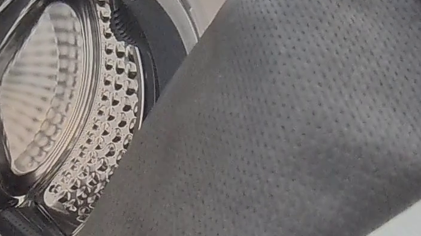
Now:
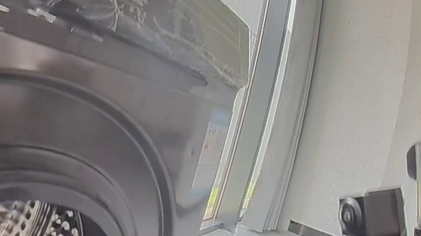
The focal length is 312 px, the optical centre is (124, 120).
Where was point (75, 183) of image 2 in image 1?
out of view
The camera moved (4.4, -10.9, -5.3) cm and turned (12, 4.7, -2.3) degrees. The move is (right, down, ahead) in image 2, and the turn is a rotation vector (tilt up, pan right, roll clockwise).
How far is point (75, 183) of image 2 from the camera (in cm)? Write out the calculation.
Match in image 1: out of view, so can't triangulate
Estimated depth ≈ 24.7 cm
